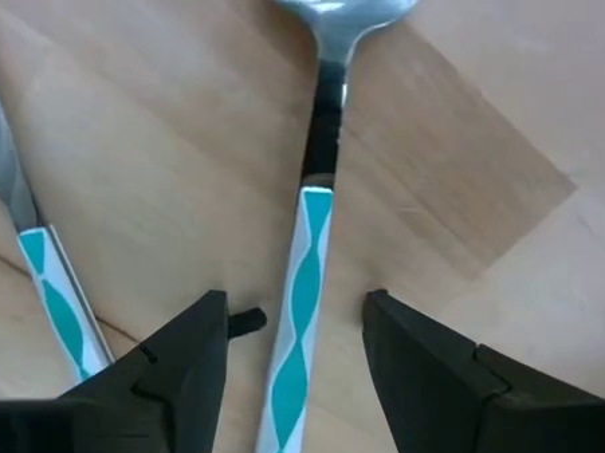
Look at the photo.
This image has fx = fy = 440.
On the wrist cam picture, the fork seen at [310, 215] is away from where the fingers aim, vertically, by 2.9 centimeters up.
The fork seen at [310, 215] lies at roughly 9.1 centimeters from the camera.
